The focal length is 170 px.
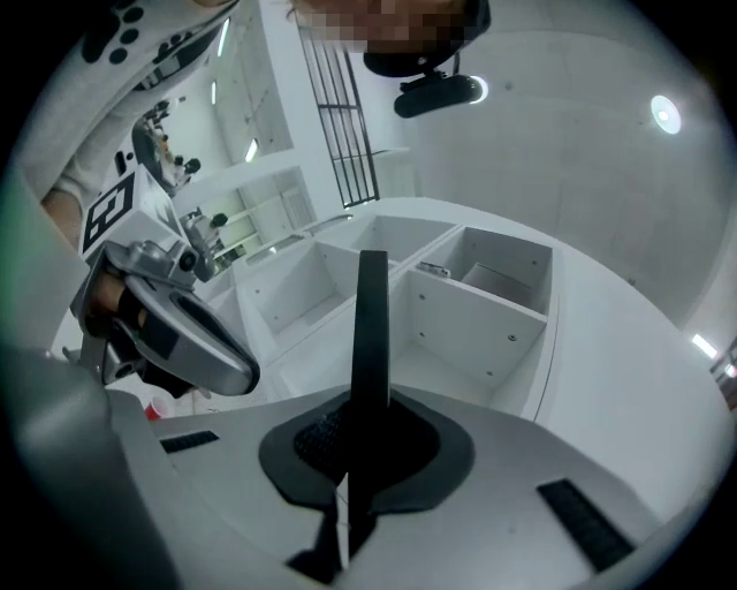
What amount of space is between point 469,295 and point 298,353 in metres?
0.295

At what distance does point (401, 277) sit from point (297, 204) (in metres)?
2.619

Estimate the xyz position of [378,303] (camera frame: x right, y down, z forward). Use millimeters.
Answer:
(4, 5, 94)

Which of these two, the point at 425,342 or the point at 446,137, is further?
the point at 446,137

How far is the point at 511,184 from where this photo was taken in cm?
223.5

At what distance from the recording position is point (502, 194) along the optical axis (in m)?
2.437

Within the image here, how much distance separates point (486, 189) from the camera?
102.26 inches

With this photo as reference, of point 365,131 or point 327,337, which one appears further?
point 365,131

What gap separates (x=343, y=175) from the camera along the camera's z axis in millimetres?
2398

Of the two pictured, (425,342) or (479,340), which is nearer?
(479,340)

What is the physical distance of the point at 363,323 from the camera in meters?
0.090

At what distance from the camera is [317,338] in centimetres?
26.2

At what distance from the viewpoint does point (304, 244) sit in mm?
589

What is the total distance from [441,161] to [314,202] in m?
2.668

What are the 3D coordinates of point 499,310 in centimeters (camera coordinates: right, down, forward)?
(21.3, 2.6, 25.5)

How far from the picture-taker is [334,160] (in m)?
2.279

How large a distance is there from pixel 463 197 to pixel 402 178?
54.94 inches

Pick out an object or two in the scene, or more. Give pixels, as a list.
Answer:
- shelf [485,287]
